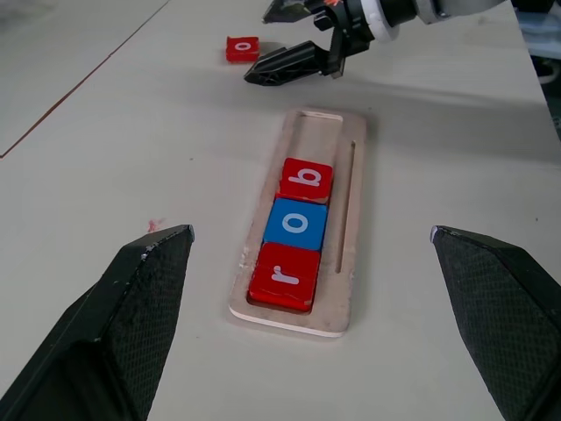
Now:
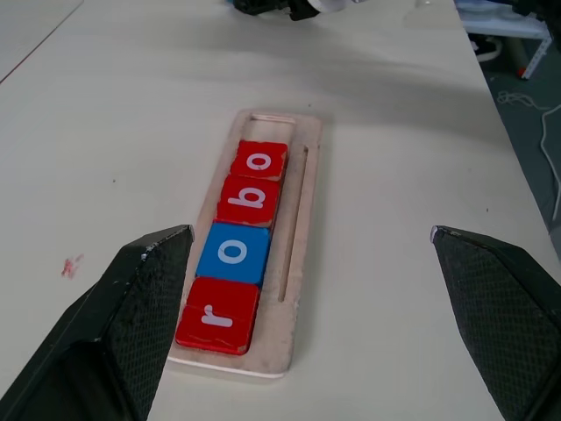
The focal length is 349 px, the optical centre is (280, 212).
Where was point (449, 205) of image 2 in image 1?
[498, 208]
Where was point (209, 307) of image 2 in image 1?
[278, 267]
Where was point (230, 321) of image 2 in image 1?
[296, 280]
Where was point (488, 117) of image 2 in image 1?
[543, 132]
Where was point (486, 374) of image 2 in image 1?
on the gripper
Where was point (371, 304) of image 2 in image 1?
[419, 285]
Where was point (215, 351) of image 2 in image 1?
[279, 306]
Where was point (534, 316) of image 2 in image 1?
on the gripper
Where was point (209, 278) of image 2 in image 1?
[276, 243]
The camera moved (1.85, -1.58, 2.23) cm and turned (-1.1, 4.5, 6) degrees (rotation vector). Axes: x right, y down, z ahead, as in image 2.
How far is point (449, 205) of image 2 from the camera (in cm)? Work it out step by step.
In image 1: (498, 208)
Lens distortion: small
With the camera's turn undone = (498, 208) rotated by (1.1, -4.5, -6) degrees = (460, 181)
Shift in y = 181 − 205 = -24 px
Pixels from centre = 181 − 212 = -31 px
Depth = (focal length × move down − pixels from centre × move ahead) ÷ shift = (349 × (-1.58) − (-31) × 2.23) ÷ (-24) = (-551.42 − (-69.13)) ÷ (-24) = -482.29 ÷ (-24) = 20.1 cm
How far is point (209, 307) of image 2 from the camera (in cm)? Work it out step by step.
In image 1: (278, 267)
Lens distortion: small
With the camera's turn undone = (278, 267) rotated by (1.1, -4.5, -6) degrees = (256, 262)
Shift in x = 256 − 209 = 47 px
Pixels from centre = 256 − 280 = -24 px
Depth = (focal length × move right − pixels from centre × move ahead) ÷ shift = (349 × 1.85 − (-24) × 2.23) ÷ 47 = (645.65 − (-53.52)) ÷ 47 = 699.17 ÷ 47 = 14.9 cm
